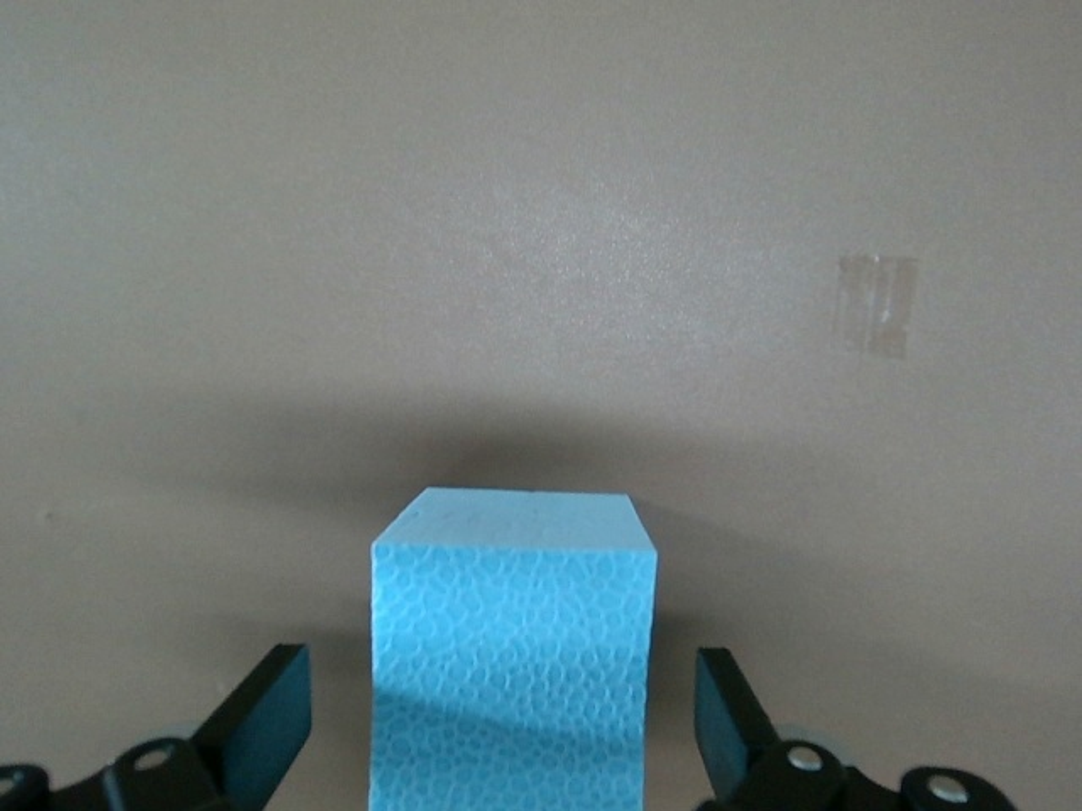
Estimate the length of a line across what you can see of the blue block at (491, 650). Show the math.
True size: about 5.7 cm
Opposite edges: (373, 649), (648, 652)
Apparent size = sqrt((648 - 373)^2 + (652 - 649)^2) = 275 px
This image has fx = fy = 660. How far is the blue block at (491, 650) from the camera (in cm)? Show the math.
Distance from the camera = focal length * true size / apparent size = 660 * 5.7 / 275 = 13.7 cm
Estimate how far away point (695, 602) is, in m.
0.192
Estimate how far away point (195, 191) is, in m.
0.183
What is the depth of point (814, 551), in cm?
18.9
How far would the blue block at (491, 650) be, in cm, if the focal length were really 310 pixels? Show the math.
Distance from the camera = focal length * true size / apparent size = 310 * 5.7 / 275 = 6.4 cm
